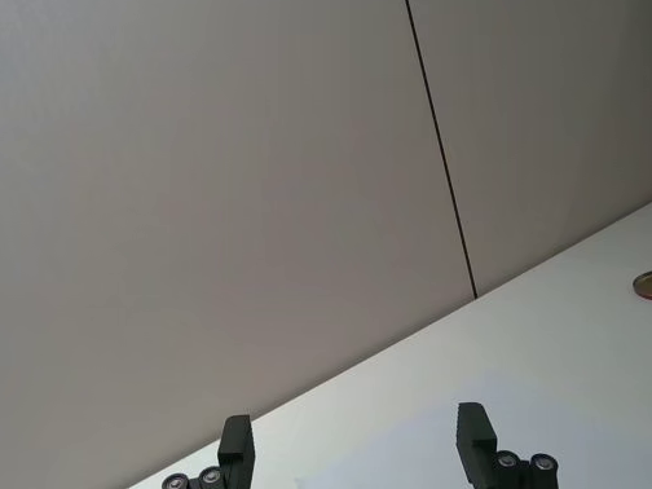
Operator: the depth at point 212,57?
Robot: 433 millimetres
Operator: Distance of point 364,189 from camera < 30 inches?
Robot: Yep
